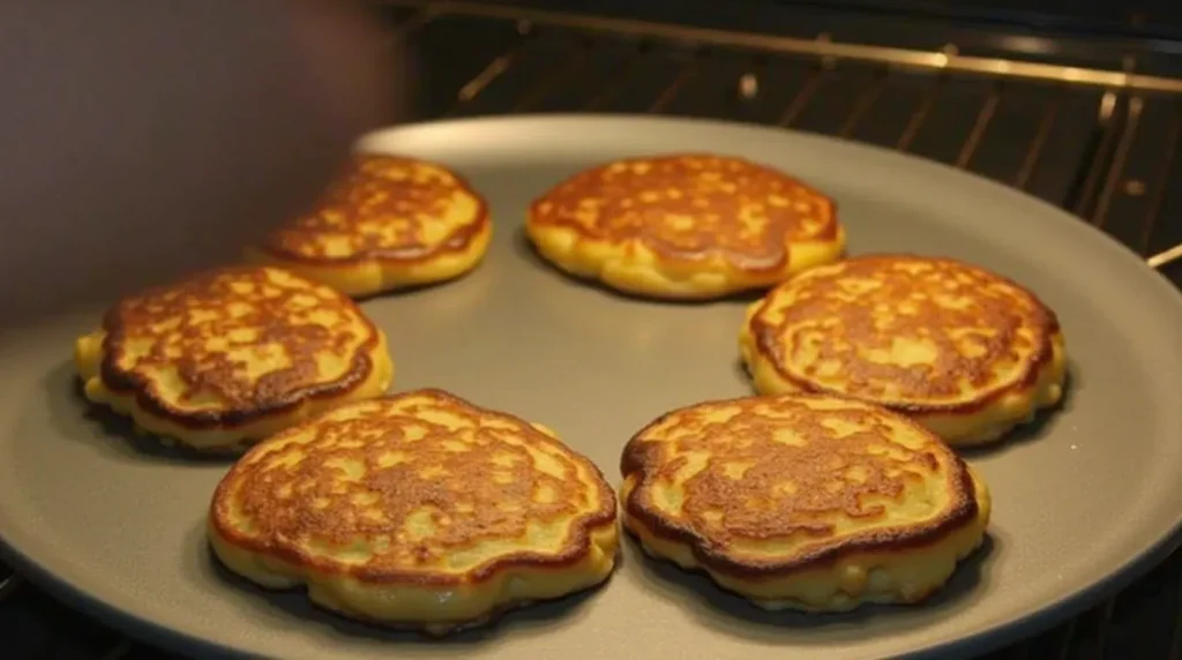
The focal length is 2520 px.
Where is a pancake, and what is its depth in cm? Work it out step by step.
Position in the image: (417, 514)
Edges: (211, 507), (616, 520)
Size in the image = √((616 - 211)² + (520 - 507)²) = 405 px
Physical size ≈ 9.3 cm
Distance = focal length × physical size / size in the image = 2520 × 9.3 / 405 = 57.9 cm
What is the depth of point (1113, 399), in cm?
65.3
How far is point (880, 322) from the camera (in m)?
0.672
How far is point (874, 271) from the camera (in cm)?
70.3
